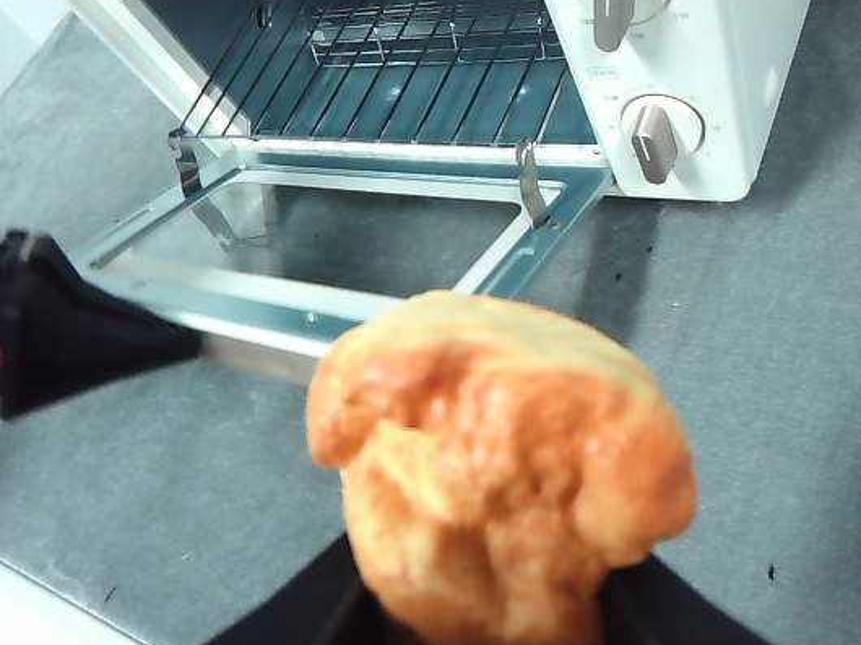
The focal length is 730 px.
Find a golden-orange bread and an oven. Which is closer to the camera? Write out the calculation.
Golden-orange bread: at (501, 471), depth ≈ 8.0 cm
Oven: at (728, 49), depth ≈ 27.6 cm
Depths: 8.0 < 27.6
Closer: golden-orange bread
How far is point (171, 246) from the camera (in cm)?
48.1
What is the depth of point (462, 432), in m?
0.08
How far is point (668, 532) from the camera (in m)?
0.08
